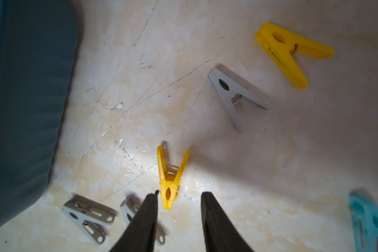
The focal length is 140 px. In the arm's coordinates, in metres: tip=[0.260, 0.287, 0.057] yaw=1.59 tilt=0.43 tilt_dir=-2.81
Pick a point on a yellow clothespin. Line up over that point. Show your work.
Yellow clothespin: pixel (169, 174)
Spot straight below the gripper: (189, 176)
Offset right in the picture ≈ -0.017 m
Offset up in the picture ≈ 0.004 m
Picture right, in the arm's axes = (cos(yaw), sin(yaw)) = (cos(1.59), sin(1.59)) = (-0.019, 1.000)
Picture up, in the arm's axes = (-sin(yaw), cos(yaw)) = (-1.000, -0.019)
Move = offset right × picture right + offset up × picture up = -0.017 × (-0.019, 1.000) + 0.004 × (-1.000, -0.019) = (-0.004, -0.017) m
New position = tip + move = (0.260, 0.287) + (-0.004, -0.017) = (0.256, 0.270) m
Length of the move = √((-0.004)² + (-0.017)²) = 0.017 m
Lined up before the move (within 0.02 m)? 0.017 < 0.02, so yes
